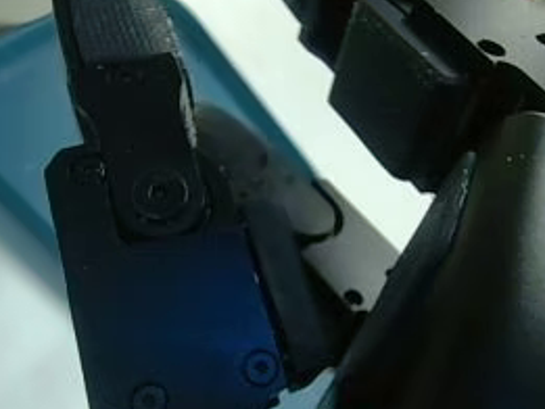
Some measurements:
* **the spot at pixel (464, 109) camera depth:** 3.6 inches
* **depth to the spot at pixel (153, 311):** 3.1 inches
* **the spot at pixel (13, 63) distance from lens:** 9.1 inches
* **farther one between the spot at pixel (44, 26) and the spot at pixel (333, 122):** The spot at pixel (333, 122)
